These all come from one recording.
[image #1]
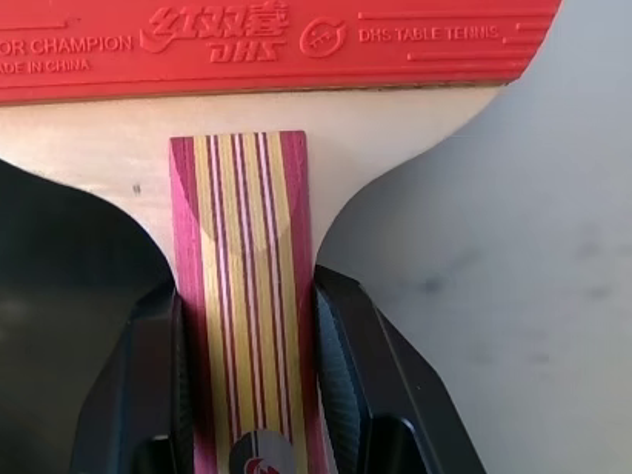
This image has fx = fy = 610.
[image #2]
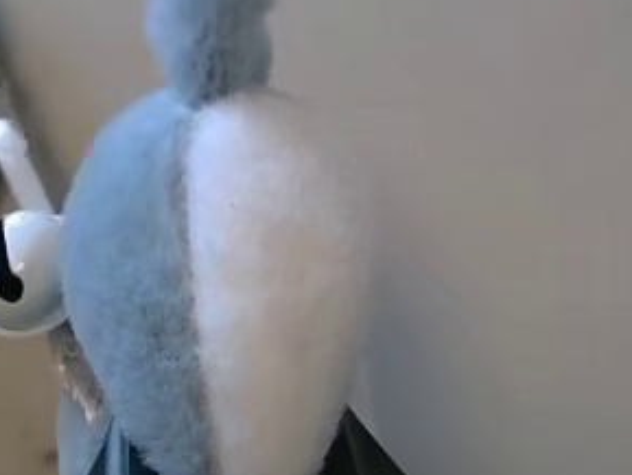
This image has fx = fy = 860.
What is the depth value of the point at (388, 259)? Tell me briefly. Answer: Around 18.4 centimetres.
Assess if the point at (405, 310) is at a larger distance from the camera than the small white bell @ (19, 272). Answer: Yes
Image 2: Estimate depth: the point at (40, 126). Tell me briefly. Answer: Somewhere near 19.9 centimetres.
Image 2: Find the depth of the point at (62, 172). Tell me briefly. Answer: Maybe 19.3 centimetres.
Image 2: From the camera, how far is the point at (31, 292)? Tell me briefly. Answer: 13.3 centimetres or so.
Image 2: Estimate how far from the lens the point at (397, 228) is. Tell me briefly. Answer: Looks like 18.7 centimetres.
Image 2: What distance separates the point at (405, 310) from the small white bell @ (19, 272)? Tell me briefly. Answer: 8.1 centimetres
